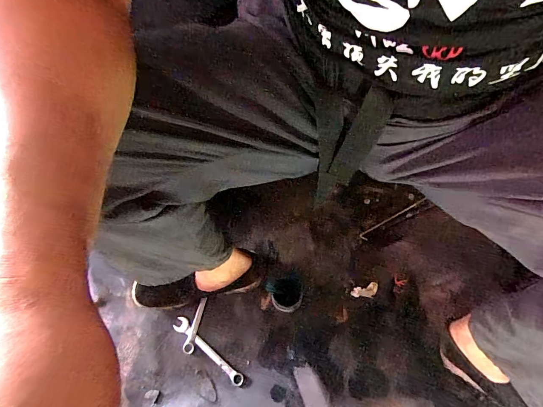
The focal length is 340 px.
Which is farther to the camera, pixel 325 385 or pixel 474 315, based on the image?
pixel 325 385

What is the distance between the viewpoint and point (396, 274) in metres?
0.69

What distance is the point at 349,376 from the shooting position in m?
0.58

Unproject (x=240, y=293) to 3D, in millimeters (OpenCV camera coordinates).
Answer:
(-63, 185, 687)

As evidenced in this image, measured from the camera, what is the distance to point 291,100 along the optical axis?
382 millimetres

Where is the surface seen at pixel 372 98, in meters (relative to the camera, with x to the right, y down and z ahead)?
(0.095, -0.100, 0.316)

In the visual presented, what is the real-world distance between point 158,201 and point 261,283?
38.9 centimetres

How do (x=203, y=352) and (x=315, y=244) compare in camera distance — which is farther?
(x=315, y=244)

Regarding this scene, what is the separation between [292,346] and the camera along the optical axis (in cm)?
63.5

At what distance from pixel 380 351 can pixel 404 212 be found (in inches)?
11.69

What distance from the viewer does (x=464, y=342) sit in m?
0.48

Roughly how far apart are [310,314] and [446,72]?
0.51 meters

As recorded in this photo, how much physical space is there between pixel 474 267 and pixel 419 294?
129mm

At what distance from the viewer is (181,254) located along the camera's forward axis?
1.537 feet

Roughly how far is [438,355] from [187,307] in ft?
1.56

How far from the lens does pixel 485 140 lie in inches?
12.86

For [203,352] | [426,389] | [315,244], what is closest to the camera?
[426,389]

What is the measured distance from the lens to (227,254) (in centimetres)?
55.8

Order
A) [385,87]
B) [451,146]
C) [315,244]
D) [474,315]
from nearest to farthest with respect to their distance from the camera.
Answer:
1. [385,87]
2. [451,146]
3. [474,315]
4. [315,244]

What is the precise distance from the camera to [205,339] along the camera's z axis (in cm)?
65.6

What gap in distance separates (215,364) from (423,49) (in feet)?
2.02

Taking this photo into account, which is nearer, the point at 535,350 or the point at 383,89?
the point at 383,89

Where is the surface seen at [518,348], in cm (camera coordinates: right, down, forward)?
(28.7, 16.8, 38.1)
